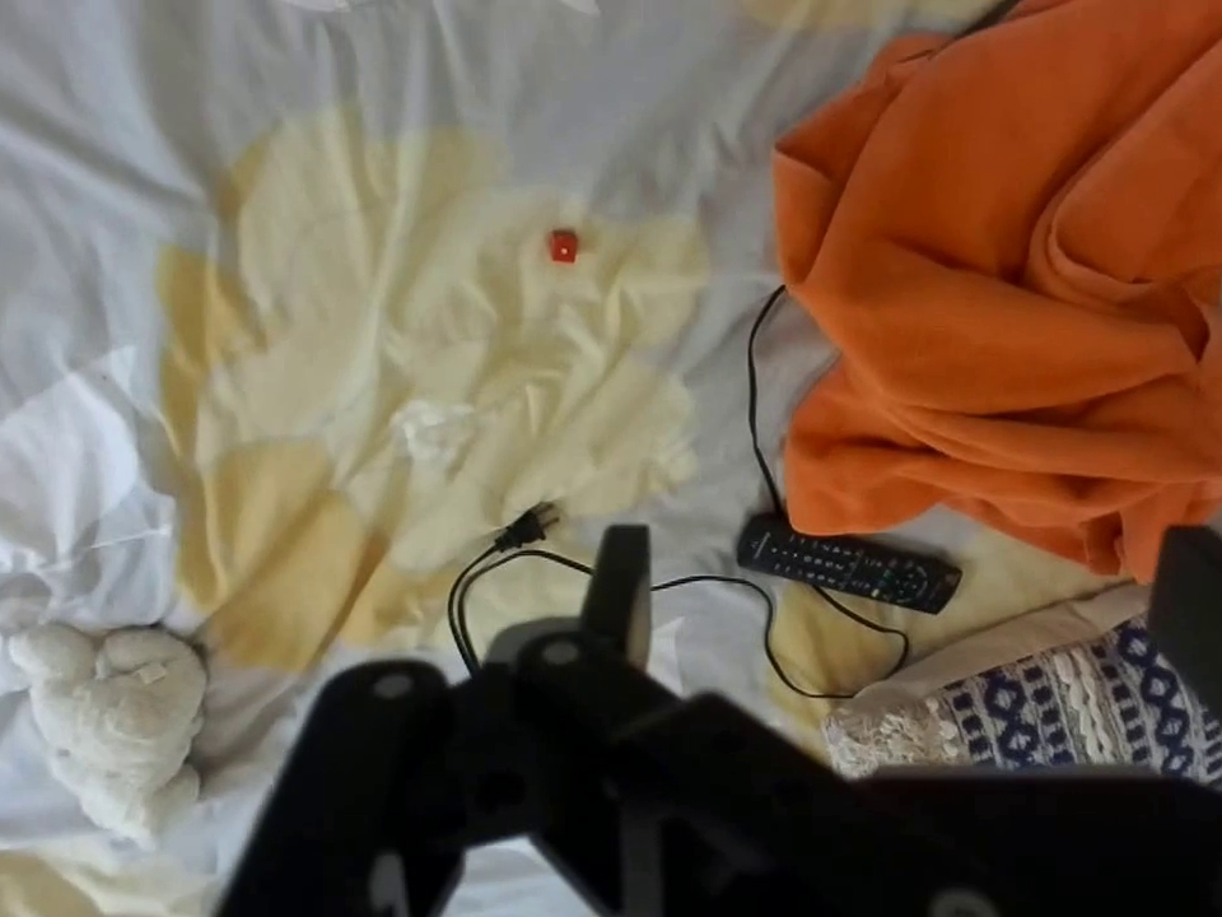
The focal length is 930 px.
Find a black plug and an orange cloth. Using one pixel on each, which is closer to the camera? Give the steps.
Black plug: pixel (537, 520), depth ~ 71.4 cm
Orange cloth: pixel (1018, 233), depth ~ 62.3 cm
Compare the depths: 62.3 < 71.4
Answer: orange cloth
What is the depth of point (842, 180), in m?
0.588
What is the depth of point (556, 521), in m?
0.725
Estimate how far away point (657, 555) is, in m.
0.758
